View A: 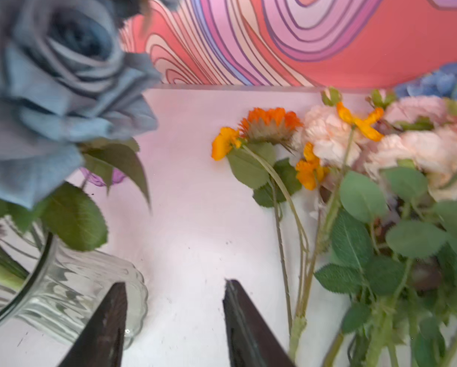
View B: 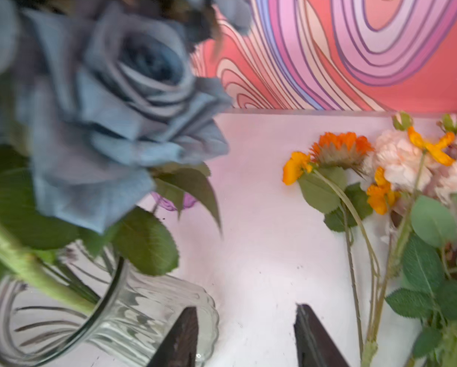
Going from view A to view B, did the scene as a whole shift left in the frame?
no
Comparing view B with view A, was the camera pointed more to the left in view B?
yes
